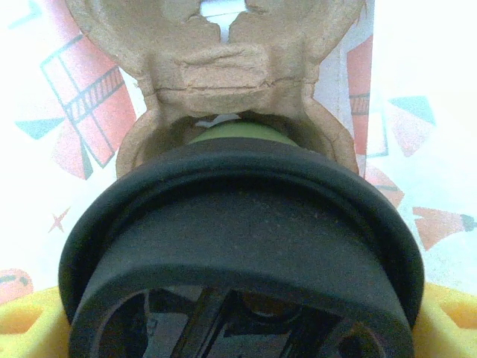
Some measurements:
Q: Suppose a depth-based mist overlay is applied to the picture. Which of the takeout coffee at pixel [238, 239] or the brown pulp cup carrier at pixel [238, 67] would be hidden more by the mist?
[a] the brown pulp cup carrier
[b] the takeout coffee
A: [a] the brown pulp cup carrier
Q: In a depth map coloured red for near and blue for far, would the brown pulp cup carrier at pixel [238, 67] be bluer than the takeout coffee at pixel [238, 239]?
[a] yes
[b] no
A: [a] yes
